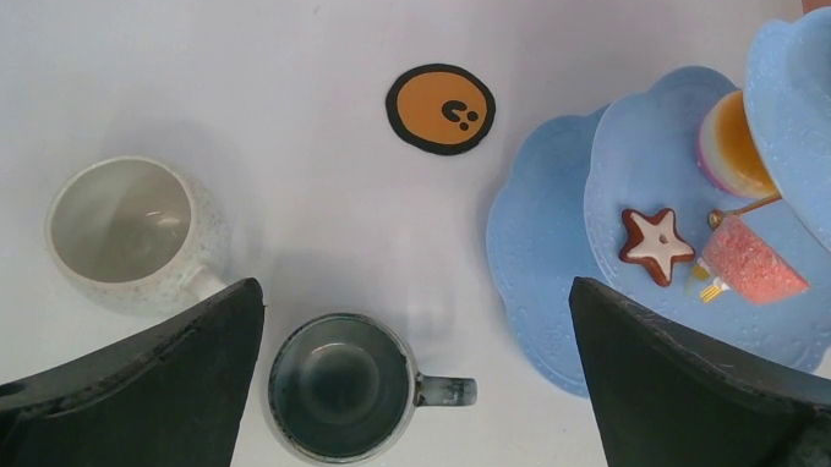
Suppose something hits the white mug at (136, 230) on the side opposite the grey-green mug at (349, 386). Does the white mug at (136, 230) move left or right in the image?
right

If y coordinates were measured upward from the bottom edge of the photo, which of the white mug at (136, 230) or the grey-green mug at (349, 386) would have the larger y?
the white mug

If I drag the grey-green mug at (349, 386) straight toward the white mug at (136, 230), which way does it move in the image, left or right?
left

